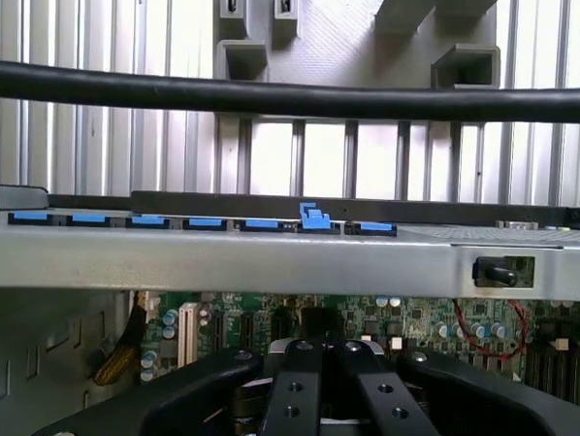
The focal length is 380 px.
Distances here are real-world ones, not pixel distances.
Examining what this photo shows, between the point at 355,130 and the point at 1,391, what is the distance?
250 millimetres

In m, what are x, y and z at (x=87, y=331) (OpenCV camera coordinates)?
(-0.112, 0.063, 0.209)

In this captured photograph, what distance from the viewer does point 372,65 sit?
0.908 feet

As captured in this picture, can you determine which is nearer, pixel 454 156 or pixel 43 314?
pixel 43 314

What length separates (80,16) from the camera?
273mm

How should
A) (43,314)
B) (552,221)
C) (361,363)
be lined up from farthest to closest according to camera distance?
(552,221) → (43,314) → (361,363)

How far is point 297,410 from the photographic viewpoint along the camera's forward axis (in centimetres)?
8.0

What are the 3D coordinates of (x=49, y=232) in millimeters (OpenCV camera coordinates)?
(-70, 4, 111)

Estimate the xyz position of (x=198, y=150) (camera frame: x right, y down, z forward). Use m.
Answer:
(-0.067, -0.050, 0.280)

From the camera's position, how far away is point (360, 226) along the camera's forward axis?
139 millimetres

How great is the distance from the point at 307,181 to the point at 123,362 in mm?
167

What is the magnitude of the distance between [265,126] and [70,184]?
0.148 metres

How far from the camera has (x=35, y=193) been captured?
0.255 meters

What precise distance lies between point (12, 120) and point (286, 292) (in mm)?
273

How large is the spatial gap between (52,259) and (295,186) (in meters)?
0.191

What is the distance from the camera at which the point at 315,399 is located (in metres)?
0.084

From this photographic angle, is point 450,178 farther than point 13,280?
Yes

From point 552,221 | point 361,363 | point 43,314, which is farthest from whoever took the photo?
point 552,221

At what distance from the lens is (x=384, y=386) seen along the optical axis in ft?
0.293

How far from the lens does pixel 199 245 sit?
11.2cm

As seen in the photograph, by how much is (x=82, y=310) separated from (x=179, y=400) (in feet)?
0.470

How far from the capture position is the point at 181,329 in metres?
0.253

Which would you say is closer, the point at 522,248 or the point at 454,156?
the point at 522,248
